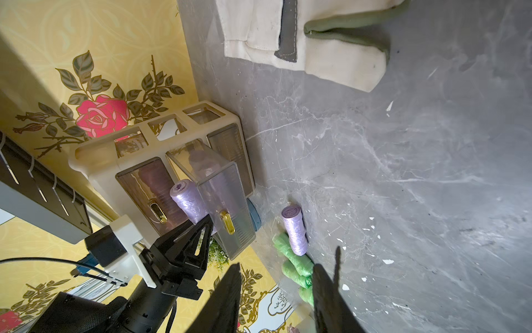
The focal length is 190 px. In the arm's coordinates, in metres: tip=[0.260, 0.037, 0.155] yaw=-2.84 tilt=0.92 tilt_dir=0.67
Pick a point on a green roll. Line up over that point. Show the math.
Green roll: pixel (303, 265)
Spot straight below the gripper: (407, 150)
Gap right in the picture ~ -0.056 m
Gap up in the picture ~ -0.329 m
Picture right, in the arm's axes = (cos(yaw), sin(yaw)) = (cos(-2.84), sin(-2.84)) = (-0.955, -0.297)
Picture up, in the arm's axes = (-sin(yaw), cos(yaw)) = (0.297, -0.955)
Move = gap right * picture right + gap up * picture up = -0.056 * (-0.955, -0.297) + (-0.329) * (0.297, -0.955) = (-0.044, 0.331) m
Goal = tip + move = (0.260, 0.037) + (-0.044, 0.331) = (0.216, 0.368) m
Length of the move = sqrt((-0.044)**2 + 0.331**2) = 0.334 m
Lined up to begin with (within 0.02 m)? 0.334 >= 0.02, so no
